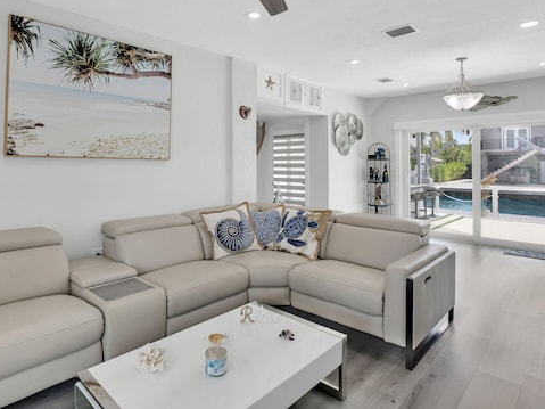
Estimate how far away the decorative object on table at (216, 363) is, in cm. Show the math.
Edge pixels: (216, 345), (216, 377)
Physical span ≈ 14.3 cm
Span in pixels = 377 − 345 = 32 px
Focal length ≈ 360 px
Depth = focal length × physical span ÷ span in pixels = 360 × 14.3 ÷ 32 = 160.9 cm
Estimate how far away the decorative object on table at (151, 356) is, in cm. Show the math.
Edge pixels: (151, 343), (151, 372)
Physical span ≈ 13.3 cm
Span in pixels = 372 − 343 = 29 px
Depth = focal length × physical span ÷ span in pixels = 360 × 13.3 ÷ 29 = 165.1 cm
